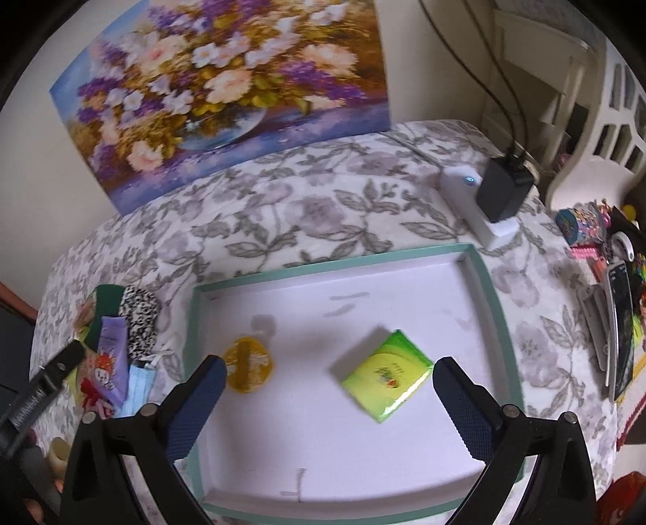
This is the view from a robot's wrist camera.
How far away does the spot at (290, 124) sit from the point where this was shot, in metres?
0.340

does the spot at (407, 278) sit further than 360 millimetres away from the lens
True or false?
False

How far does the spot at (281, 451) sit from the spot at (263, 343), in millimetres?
105

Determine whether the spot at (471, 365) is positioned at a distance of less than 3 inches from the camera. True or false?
False

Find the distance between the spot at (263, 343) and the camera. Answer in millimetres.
230

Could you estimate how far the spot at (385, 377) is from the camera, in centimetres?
17.6

